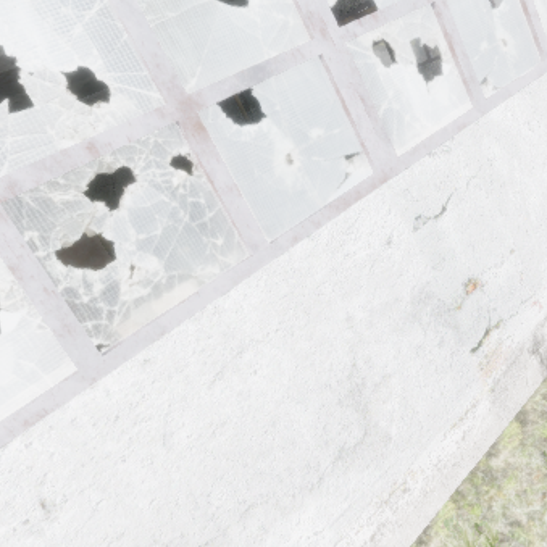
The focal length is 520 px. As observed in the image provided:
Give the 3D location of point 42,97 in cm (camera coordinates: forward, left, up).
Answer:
(1680, 722, 566)

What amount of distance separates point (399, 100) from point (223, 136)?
10.2 meters

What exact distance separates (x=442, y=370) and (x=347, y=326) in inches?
44.2

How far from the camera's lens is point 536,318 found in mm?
5117

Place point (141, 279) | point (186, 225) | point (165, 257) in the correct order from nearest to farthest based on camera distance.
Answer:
point (141, 279)
point (165, 257)
point (186, 225)

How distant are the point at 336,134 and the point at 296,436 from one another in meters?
12.4

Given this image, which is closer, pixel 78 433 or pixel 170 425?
pixel 78 433

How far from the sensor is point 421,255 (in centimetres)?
440

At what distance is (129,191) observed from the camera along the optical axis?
69.2 ft

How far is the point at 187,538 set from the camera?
3.67 metres

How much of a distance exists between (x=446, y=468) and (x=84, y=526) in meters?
2.91

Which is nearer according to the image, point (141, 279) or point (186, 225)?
point (141, 279)

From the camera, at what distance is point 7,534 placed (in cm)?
322

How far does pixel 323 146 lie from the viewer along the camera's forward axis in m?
15.9

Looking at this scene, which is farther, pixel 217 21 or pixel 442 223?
pixel 217 21

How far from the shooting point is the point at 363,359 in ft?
13.7

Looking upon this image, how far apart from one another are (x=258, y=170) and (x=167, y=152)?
33.7ft

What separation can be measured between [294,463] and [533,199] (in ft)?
11.3

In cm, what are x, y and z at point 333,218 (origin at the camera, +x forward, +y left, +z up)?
(402, -48, 44)

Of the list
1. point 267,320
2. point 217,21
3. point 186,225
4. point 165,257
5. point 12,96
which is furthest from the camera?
point 186,225

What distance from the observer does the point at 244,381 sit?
3759mm

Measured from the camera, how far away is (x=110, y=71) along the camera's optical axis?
57.7ft

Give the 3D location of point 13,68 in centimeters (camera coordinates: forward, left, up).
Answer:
(1232, 597, 483)
